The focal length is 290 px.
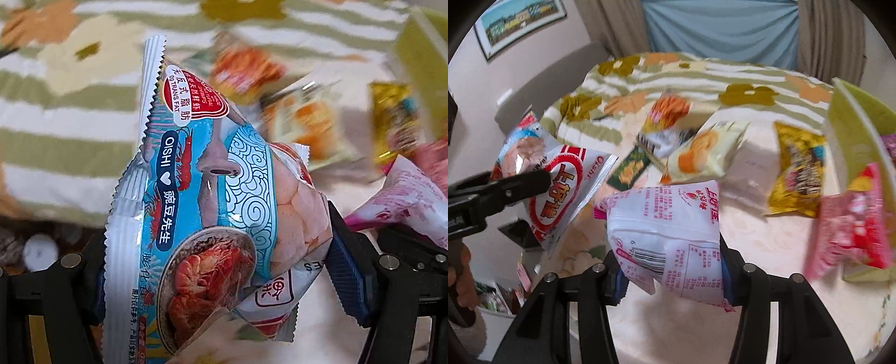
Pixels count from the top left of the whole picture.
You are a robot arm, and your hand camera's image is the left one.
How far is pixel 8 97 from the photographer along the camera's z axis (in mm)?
512

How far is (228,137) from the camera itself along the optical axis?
94 millimetres

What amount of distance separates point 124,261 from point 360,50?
0.915 m

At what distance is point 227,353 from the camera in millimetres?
234

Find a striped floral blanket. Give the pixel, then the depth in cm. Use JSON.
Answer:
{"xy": [45, 31], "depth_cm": 61.4}

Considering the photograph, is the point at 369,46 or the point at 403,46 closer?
the point at 403,46

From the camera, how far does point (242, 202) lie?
89 millimetres

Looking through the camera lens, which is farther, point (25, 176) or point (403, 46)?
point (25, 176)

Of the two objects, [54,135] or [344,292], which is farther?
[54,135]

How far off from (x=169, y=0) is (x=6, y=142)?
0.596 meters

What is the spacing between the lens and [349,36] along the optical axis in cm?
77.4

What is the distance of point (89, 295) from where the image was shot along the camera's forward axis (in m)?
0.074

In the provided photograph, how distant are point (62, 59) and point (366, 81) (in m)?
0.693

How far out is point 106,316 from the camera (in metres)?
0.073

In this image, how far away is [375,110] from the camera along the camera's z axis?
31.5 centimetres

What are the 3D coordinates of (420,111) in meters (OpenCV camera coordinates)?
(0.313, -0.098, 0.370)

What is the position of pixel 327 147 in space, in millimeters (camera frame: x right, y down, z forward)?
(100, -31, 264)

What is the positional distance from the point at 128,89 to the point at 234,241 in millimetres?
582
